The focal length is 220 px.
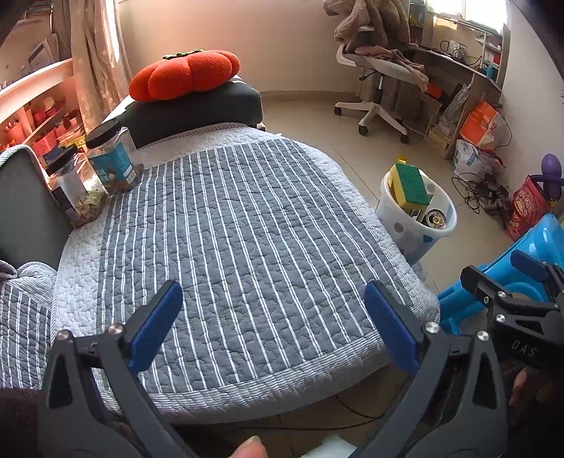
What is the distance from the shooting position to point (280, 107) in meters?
1.435

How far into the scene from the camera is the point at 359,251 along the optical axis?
327 millimetres

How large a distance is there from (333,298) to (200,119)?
59.1cm

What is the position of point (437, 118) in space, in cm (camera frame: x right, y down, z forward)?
(119.7, -75.2, 109.7)

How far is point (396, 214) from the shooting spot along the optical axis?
344 mm

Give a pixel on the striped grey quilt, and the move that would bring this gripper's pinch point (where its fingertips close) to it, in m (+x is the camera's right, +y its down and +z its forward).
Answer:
(229,246), offset (-0.067, 0.004, 0.205)

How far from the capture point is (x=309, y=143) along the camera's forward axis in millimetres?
1079

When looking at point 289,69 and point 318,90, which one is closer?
point 289,69

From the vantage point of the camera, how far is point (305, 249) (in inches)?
13.08

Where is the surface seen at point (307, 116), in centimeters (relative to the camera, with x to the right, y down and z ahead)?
(23.8, -71.2, 133.1)

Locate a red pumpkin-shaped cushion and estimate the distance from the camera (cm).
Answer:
(185, 75), 44.4 cm

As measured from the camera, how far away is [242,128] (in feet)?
1.939

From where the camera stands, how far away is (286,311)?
267mm

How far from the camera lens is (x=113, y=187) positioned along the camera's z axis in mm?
399

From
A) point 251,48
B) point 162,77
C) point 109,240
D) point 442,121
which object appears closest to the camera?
point 109,240

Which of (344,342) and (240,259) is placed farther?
(240,259)

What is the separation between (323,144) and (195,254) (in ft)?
3.186

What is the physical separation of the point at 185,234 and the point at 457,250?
3.125ft

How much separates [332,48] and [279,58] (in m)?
0.471

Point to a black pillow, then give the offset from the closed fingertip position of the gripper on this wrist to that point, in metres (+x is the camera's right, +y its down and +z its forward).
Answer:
[197, 109], offset (-0.220, -0.367, 0.423)
